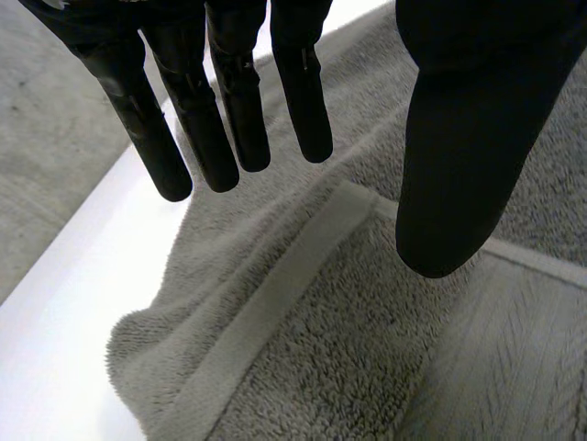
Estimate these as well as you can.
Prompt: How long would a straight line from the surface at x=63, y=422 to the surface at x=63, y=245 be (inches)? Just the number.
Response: 11.4

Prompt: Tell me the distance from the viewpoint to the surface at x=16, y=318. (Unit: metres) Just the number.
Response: 0.457

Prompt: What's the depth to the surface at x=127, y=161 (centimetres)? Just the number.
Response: 61.0

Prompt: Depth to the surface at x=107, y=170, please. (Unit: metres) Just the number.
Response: 0.621

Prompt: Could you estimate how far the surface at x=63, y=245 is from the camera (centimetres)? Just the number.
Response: 52.5

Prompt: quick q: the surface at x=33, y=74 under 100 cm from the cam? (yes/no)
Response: Yes.

